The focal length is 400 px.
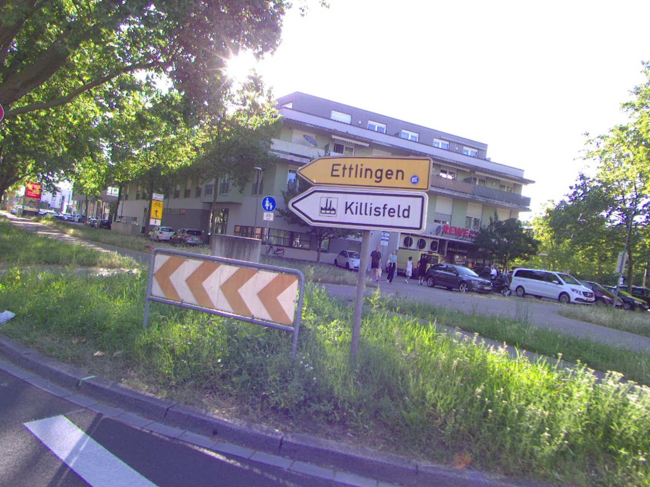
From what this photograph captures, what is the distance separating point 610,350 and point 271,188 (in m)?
29.8

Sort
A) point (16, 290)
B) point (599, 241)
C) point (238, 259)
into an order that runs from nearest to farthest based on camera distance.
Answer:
point (16, 290) → point (238, 259) → point (599, 241)

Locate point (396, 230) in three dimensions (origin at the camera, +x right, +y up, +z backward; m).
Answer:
(0.73, 0.13, -4.07)

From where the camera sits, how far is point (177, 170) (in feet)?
102

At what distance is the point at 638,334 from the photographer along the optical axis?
493 inches

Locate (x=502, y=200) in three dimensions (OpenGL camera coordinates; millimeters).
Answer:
(18049, 4204, -40204)

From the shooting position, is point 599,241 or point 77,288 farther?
point 599,241

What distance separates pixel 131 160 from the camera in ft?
129

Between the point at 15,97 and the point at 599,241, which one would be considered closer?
the point at 15,97

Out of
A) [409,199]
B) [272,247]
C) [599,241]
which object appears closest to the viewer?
[409,199]

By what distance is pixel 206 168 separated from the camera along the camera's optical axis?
30658 millimetres

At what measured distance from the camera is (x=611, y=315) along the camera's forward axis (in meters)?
14.4

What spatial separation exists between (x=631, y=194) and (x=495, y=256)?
45.0 ft

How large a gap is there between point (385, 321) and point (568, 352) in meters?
3.80

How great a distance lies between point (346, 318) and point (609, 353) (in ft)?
17.2

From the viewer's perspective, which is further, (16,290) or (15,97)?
(15,97)

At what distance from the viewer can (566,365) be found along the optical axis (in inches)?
251

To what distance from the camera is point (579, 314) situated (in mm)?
14867

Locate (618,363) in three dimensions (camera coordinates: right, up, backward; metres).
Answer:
(5.00, -1.97, -6.59)

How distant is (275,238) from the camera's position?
34562 mm

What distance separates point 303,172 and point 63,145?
49.0ft

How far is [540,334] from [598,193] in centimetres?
2344

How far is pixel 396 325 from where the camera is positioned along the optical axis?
5.28m
